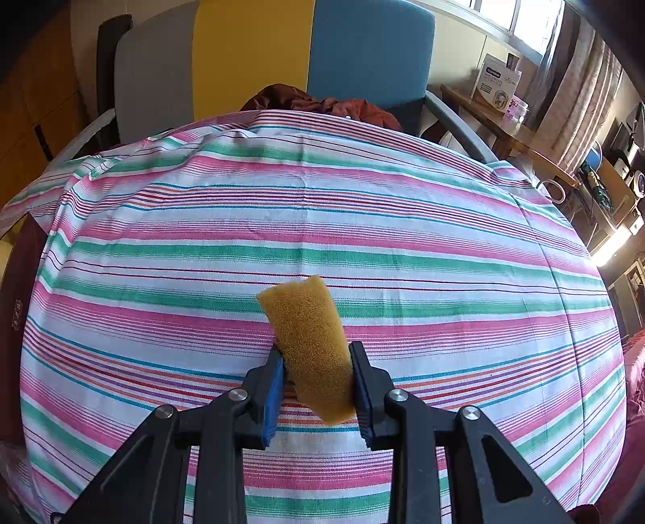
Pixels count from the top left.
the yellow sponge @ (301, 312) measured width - 0.03 m
